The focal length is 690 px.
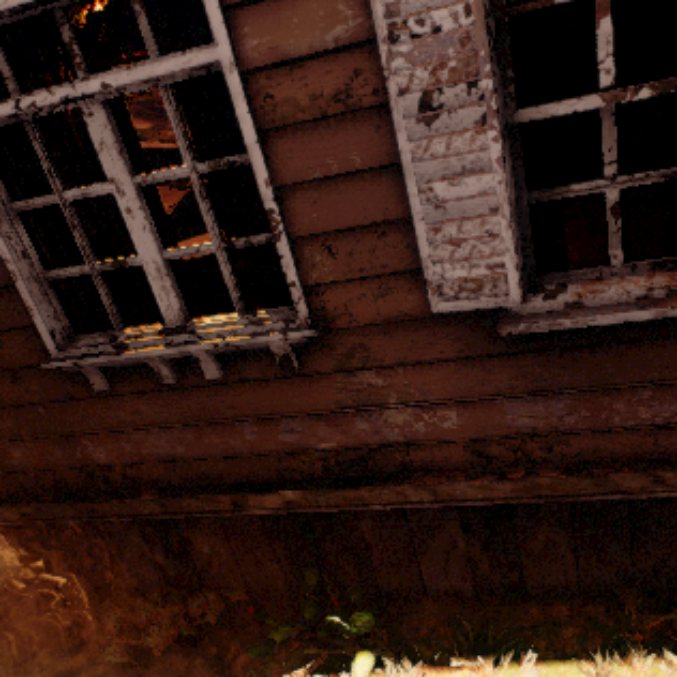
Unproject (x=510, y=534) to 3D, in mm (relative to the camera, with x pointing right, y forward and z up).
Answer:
(920, 3476, -1045)

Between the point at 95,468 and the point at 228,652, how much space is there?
1.30m

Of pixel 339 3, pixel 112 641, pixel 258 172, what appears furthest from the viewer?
pixel 112 641

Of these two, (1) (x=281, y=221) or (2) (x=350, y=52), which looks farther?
(1) (x=281, y=221)

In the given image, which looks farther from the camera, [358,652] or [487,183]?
[358,652]

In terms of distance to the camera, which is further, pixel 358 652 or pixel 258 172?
pixel 358 652

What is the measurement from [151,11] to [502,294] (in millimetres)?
1786

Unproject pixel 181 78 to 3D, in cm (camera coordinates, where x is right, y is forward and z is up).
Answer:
(-60, 286, 100)

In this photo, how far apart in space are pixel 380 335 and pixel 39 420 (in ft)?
6.68

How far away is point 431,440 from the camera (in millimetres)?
3211

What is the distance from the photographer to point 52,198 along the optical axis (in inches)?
129

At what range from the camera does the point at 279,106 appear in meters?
2.76

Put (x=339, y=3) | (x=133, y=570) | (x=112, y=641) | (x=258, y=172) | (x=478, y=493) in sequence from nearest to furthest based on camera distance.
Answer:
(x=339, y=3), (x=258, y=172), (x=478, y=493), (x=112, y=641), (x=133, y=570)

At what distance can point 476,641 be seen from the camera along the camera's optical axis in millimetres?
3423

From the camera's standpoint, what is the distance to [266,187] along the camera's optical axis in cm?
287

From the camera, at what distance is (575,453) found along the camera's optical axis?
9.99ft

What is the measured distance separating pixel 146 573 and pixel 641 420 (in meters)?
3.17

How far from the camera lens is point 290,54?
2661 mm

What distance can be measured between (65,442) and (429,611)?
225cm

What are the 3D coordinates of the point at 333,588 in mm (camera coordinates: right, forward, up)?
(-22, 3993, -1515)

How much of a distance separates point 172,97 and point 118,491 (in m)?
2.15

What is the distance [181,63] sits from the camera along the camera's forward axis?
275cm

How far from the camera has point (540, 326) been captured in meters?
2.68
